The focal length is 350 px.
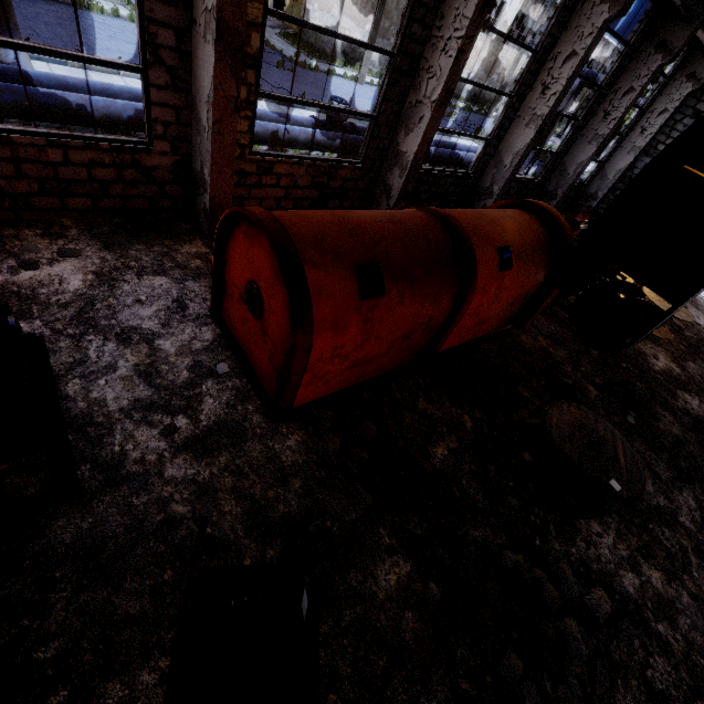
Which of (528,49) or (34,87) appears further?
(528,49)

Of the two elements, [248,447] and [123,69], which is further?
[123,69]

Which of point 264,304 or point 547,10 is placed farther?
point 547,10

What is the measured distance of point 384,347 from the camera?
4.99m

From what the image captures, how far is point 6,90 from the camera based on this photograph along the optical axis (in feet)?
21.6

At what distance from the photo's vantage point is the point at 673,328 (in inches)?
448

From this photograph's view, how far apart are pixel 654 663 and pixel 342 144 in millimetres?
13037

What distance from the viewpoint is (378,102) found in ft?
24.5

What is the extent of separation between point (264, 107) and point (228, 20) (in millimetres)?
12126

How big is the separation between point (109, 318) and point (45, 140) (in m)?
2.70

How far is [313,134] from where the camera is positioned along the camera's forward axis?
10563 millimetres

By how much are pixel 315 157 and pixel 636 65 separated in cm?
1162

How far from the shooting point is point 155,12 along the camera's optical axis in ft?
15.2

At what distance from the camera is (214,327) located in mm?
5348

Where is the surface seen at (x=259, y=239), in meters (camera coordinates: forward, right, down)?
(3.88, -1.02, -1.24)

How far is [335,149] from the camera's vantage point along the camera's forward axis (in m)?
11.3

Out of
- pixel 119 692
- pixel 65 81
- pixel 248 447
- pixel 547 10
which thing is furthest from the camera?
pixel 547 10

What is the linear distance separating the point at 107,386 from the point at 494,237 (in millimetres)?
5939

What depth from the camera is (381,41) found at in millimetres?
28829

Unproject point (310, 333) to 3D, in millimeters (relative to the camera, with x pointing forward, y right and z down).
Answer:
(3710, -441, -194)

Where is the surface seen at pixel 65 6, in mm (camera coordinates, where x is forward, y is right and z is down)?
(15770, -12795, -15446)

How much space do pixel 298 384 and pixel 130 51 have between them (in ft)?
59.7

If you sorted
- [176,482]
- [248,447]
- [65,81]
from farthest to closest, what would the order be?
1. [65,81]
2. [248,447]
3. [176,482]
